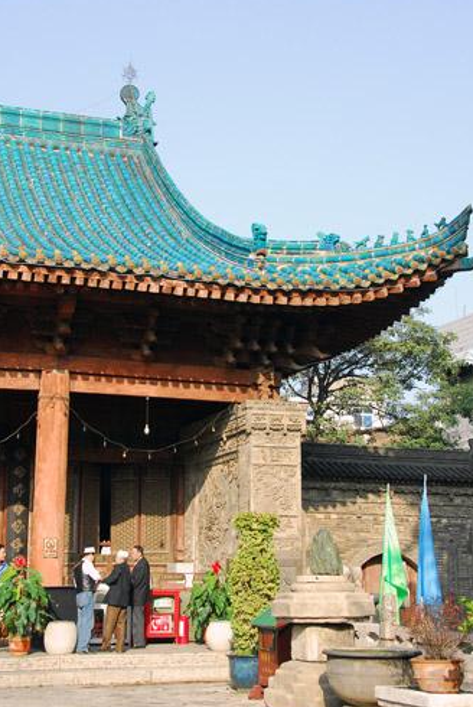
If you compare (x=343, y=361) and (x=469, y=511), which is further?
(x=343, y=361)

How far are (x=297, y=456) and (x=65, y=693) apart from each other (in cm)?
503

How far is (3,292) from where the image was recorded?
42.6 feet

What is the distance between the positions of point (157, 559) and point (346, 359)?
1178 cm

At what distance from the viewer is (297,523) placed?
46.5 ft

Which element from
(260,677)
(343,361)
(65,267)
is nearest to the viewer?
(260,677)

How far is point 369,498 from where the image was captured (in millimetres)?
19158

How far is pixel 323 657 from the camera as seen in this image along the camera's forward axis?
901cm

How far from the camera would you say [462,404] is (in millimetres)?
28370

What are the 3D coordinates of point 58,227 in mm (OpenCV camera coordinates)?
(-2767, -1961, 15374)

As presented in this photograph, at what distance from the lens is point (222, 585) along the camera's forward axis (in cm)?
1396

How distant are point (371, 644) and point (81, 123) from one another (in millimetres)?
11215

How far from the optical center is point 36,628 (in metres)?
12.2

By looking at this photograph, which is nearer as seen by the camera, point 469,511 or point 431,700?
point 431,700

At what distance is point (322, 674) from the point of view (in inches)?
346

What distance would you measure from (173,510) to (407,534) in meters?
4.71

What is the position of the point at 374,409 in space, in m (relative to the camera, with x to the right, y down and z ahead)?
(3.86, 1.56, 27.78)

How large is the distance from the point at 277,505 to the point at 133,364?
9.56 feet

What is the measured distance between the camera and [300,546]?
1413 cm

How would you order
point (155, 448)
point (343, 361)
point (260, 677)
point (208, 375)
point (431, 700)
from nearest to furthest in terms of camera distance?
point (431, 700)
point (260, 677)
point (208, 375)
point (155, 448)
point (343, 361)

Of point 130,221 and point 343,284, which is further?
point 130,221

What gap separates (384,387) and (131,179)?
12.3 meters

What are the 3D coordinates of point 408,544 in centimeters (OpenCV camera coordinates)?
(330, 366, 1901)
